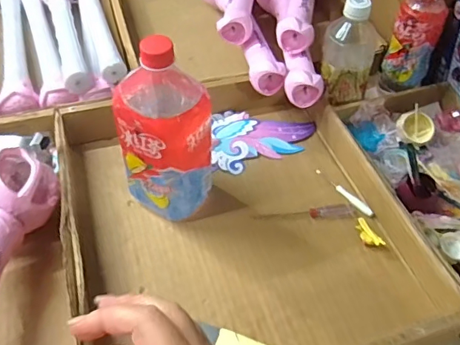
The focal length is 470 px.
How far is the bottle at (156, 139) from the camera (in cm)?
48.8
